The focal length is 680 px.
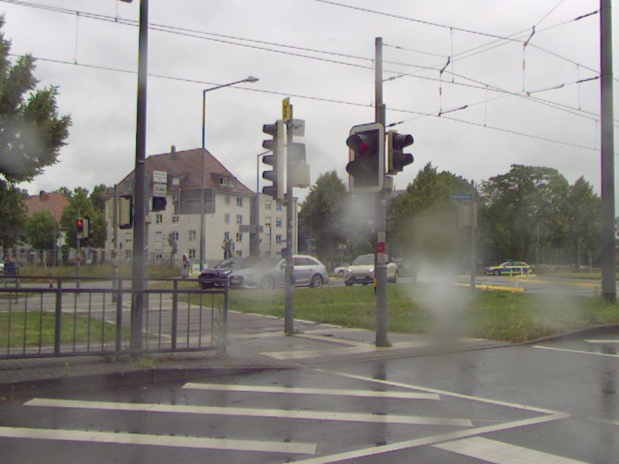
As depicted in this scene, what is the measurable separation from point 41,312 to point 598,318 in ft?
34.8

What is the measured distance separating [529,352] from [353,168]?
3988 millimetres

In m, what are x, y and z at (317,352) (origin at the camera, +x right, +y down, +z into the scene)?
(0.09, 1.54, 9.03)

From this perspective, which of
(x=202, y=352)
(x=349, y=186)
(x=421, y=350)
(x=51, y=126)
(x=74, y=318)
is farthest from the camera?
(x=51, y=126)

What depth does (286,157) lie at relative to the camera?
1228 cm

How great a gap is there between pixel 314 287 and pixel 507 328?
12708mm

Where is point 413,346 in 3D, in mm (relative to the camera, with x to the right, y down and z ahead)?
(1445, 1541, 9621)

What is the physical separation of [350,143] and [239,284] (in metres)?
13.5

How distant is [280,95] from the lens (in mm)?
12351

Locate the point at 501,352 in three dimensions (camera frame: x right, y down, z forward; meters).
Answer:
(2.62, 1.59, 9.46)

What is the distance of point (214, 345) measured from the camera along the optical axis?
839 centimetres

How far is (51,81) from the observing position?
30.0 m

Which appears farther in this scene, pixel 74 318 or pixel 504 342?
pixel 74 318

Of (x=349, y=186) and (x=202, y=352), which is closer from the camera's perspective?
(x=202, y=352)

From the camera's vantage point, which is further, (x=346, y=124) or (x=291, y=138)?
(x=291, y=138)

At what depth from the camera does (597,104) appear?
17336mm

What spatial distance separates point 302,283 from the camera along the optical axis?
24718 millimetres

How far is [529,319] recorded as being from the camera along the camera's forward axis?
11.6 m

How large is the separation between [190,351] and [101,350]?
1.15 metres

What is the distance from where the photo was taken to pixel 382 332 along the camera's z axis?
1154 cm

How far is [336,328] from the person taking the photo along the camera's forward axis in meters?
12.0

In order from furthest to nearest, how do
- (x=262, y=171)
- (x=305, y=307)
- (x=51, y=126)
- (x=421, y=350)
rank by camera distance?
(x=51, y=126) → (x=305, y=307) → (x=262, y=171) → (x=421, y=350)

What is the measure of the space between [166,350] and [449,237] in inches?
2884
